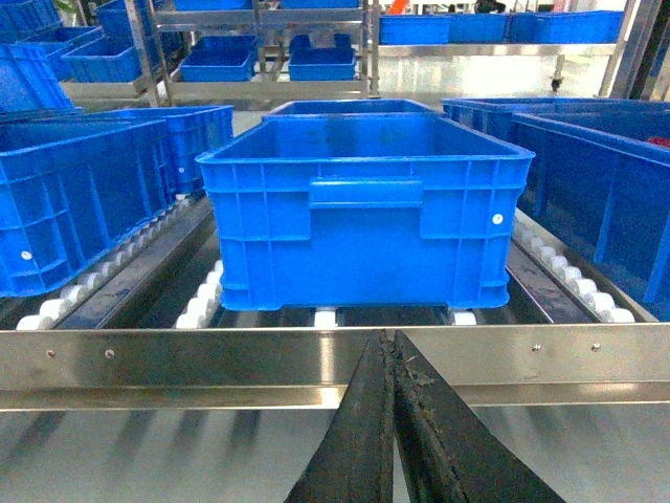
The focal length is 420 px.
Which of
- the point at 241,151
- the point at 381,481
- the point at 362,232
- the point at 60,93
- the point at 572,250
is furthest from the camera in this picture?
the point at 60,93

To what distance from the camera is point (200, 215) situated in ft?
2.39

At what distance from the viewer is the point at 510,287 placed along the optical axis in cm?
49.0

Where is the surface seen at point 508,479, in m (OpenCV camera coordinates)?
(0.024, 0.032, 0.060)

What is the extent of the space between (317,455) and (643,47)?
4.394 ft

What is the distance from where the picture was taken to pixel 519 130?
0.79 metres

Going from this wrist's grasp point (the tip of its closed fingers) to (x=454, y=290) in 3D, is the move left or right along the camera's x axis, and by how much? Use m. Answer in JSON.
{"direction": "right", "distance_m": 0.108}

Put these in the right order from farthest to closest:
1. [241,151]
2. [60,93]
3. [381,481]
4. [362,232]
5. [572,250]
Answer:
[60,93] > [572,250] > [241,151] > [362,232] > [381,481]

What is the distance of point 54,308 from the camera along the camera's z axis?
460mm

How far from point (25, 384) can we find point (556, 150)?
29.86 inches

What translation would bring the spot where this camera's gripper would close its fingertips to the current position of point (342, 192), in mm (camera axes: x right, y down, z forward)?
(-8, -83, 272)

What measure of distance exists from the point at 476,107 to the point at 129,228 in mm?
744

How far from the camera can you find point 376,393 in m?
0.08

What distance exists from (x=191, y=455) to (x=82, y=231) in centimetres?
39.2

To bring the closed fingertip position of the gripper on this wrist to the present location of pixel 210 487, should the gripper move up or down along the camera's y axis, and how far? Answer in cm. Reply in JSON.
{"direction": "down", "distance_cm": 32.3}

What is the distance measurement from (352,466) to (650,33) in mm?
1372

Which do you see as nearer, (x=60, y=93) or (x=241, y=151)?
(x=241, y=151)

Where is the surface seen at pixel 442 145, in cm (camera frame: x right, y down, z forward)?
(17.4, -19.9, 72.3)

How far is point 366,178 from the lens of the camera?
1.240ft

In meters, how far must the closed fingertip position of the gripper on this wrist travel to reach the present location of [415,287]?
0.34

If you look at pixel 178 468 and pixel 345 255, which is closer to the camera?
pixel 345 255

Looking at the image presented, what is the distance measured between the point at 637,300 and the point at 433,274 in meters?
0.26

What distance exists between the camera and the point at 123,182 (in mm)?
662

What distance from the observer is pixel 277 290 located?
0.44 metres

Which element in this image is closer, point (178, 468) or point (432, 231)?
point (432, 231)

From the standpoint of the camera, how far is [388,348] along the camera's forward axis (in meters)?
0.09

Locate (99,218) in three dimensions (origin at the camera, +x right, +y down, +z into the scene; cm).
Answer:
(-33.8, -5.9, 58.4)
